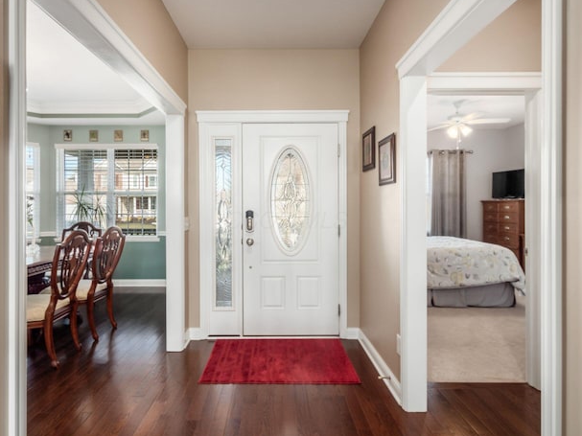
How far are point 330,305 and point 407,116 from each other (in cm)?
200

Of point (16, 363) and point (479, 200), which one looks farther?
point (479, 200)

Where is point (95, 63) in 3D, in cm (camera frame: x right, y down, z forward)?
(-210, -166, 383)

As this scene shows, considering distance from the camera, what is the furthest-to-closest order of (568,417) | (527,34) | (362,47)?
(362,47) → (527,34) → (568,417)

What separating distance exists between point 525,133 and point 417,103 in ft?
3.34

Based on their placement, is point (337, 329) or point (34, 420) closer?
point (34, 420)

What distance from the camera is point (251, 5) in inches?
109

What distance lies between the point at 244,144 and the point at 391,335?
219 cm

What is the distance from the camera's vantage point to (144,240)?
18.7 feet

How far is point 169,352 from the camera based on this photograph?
10.3ft

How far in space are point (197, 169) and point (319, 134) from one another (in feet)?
4.07

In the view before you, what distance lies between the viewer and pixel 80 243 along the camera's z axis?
10.0 feet

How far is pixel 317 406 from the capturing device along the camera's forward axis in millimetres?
2269

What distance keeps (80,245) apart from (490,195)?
7.32 m

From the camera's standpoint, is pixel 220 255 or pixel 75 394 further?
pixel 220 255

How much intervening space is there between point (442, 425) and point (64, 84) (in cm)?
533

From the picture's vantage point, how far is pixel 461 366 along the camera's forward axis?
113 inches

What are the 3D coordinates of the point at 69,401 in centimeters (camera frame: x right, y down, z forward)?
(-144, 120, 231)

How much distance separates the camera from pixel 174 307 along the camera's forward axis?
3197mm

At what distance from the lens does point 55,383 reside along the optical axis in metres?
2.55

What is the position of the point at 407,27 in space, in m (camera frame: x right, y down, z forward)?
(0.74, -1.22, 2.30)

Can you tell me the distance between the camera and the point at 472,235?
731 centimetres

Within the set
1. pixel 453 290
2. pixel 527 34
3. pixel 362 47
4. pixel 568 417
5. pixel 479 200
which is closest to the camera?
pixel 568 417
